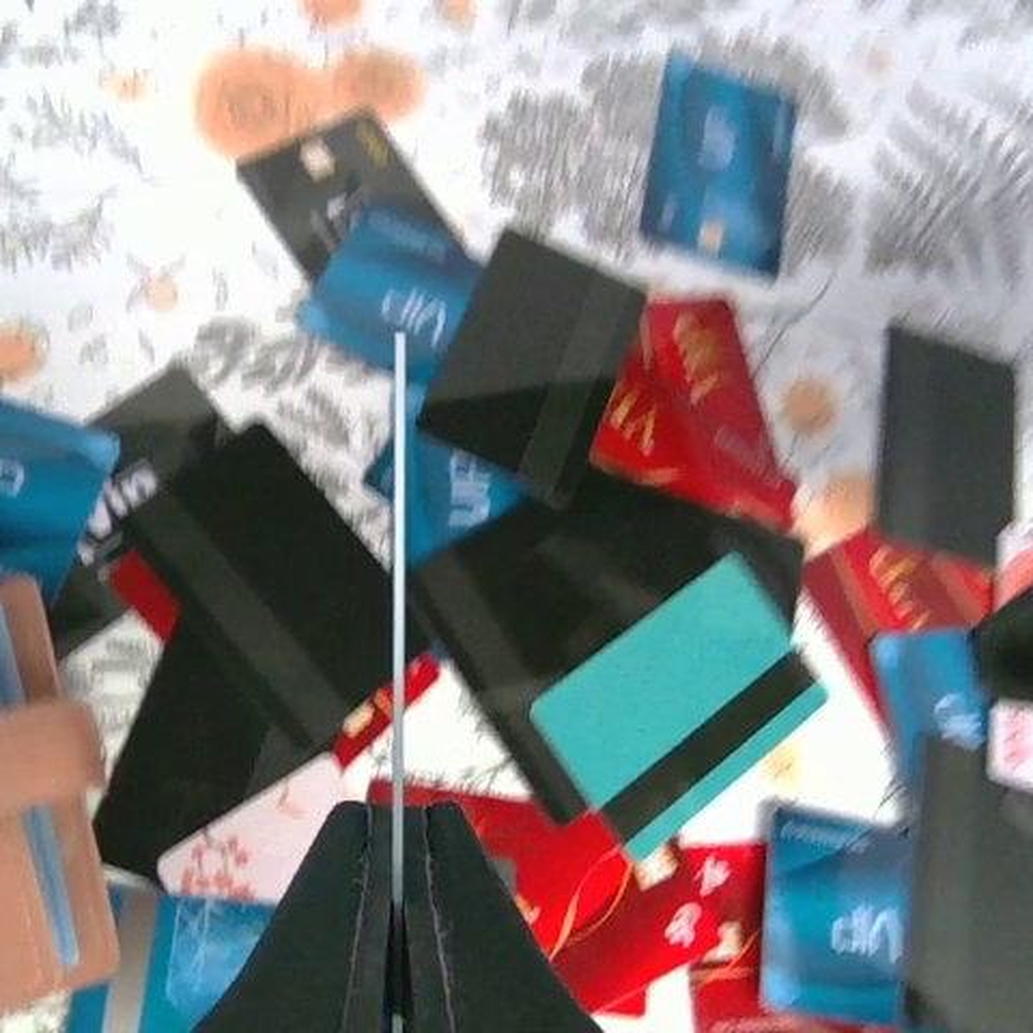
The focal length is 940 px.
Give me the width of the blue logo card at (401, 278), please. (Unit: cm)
4.5 cm or so.
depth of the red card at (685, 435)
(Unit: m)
Around 0.305 m.
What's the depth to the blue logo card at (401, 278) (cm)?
Approximately 30.3 cm.
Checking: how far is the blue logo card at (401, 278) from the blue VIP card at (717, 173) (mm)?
They're about 131 mm apart.
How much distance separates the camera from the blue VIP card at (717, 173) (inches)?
Roughly 13.3 in from the viewpoint.
